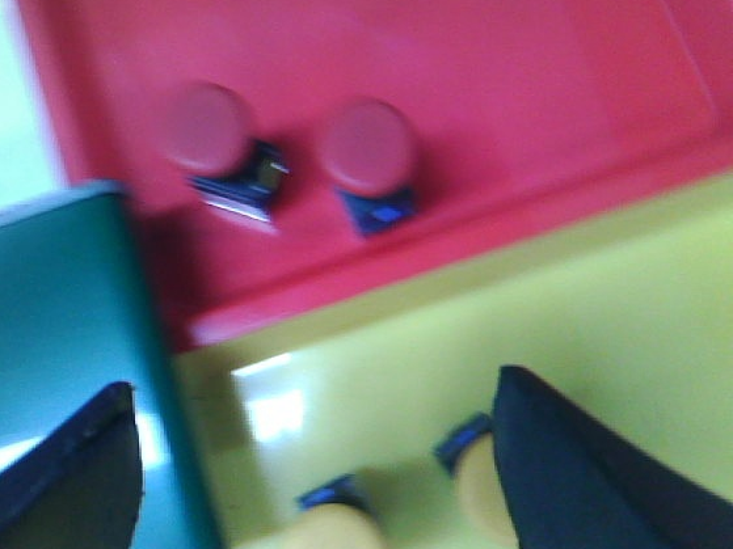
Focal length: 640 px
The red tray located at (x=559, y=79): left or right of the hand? Right.
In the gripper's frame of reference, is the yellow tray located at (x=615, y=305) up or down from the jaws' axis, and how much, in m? Go 0.061 m down.
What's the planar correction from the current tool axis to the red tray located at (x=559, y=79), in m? Go 0.120 m to the right and 0.036 m up.
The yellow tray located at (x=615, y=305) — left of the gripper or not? no
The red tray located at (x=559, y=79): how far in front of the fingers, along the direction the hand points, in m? That'd be 0.235 m.
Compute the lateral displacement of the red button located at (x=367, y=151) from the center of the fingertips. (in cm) Probably 1.8 cm to the right.
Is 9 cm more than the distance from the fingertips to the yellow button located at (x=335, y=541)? no
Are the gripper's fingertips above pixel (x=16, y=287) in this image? No.
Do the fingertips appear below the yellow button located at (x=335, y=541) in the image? No.
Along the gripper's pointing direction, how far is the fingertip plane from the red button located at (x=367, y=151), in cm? Approx. 14.5 cm.
